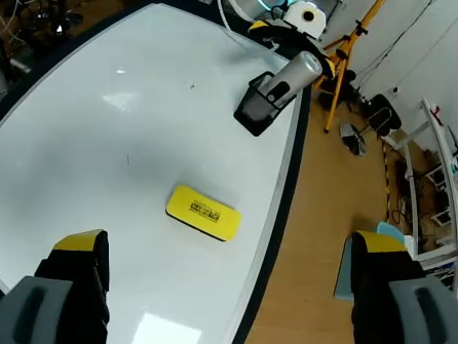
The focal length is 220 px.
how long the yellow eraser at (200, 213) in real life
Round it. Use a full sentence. The span of the yellow eraser at (200, 213) along its longest direction is 11 centimeters.
